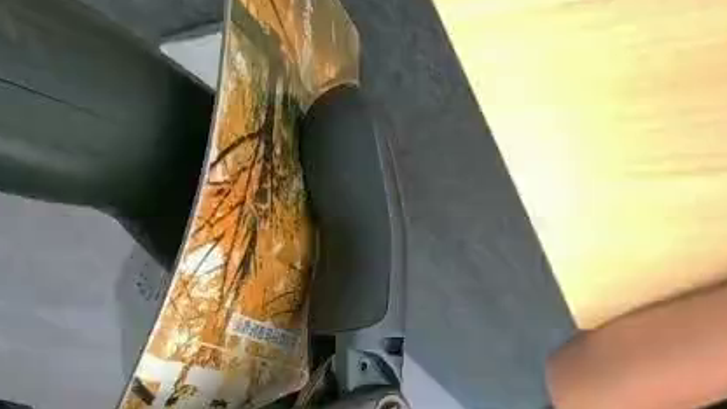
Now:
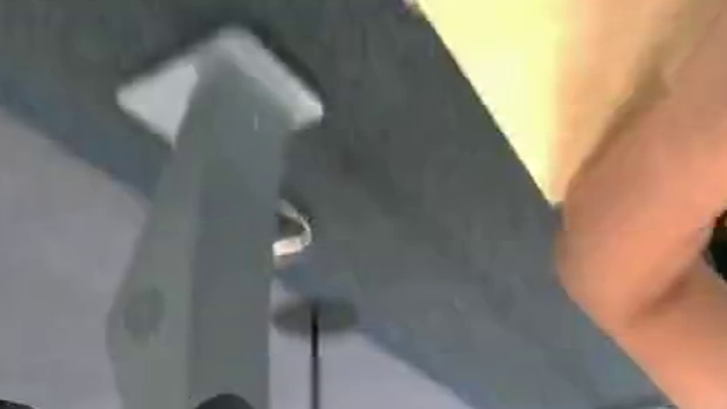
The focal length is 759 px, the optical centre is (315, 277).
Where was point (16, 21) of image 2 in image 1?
out of view
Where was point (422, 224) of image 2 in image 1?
[426, 214]
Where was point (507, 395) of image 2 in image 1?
[470, 378]
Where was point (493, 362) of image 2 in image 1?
[463, 345]
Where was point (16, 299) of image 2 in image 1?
[17, 207]
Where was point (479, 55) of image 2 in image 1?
[556, 233]
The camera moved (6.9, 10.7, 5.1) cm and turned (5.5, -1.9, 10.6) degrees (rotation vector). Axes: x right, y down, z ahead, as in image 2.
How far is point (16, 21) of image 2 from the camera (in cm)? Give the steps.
Match in image 1: out of view, so can't triangulate
Depth by eye ≈ 134.5 cm
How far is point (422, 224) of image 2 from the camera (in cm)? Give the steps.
Match in image 1: (426, 214)
Lens distortion: small
Corrected for the turn = (426, 214) rotated by (-5.5, 1.9, -10.6) degrees = (444, 265)
Disparity in y = 265 - 224 = 41 px
Pixels from centre = 265 - 277 = -12 px
Depth = (focal length × move down - pixels from centre × move ahead) / disparity = (759 × 10.7 - (-12) × 5.1) / 41 = (8121.3 - (-61.2)) / 41 = 8182.5 / 41 = 199.6 cm
